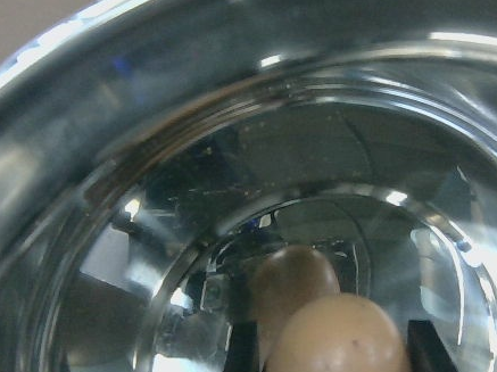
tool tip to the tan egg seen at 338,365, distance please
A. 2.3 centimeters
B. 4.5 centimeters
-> A
